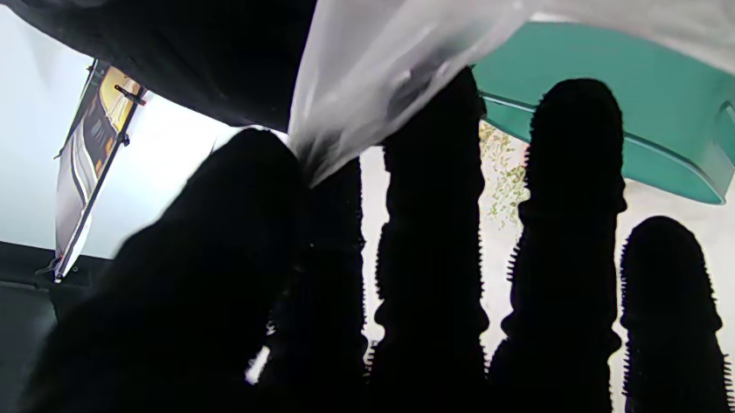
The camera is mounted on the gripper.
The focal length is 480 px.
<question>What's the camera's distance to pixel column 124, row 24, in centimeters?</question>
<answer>~14.7 centimeters</answer>
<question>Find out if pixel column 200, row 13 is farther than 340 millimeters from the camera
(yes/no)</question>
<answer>no</answer>
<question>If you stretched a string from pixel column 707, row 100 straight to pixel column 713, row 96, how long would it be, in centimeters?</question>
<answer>~0.7 centimeters</answer>
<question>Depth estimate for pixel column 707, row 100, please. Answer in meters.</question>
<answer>~0.292 meters</answer>
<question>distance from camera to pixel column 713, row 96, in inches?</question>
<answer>~11.6 inches</answer>
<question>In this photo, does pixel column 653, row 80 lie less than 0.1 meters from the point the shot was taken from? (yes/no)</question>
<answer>no</answer>
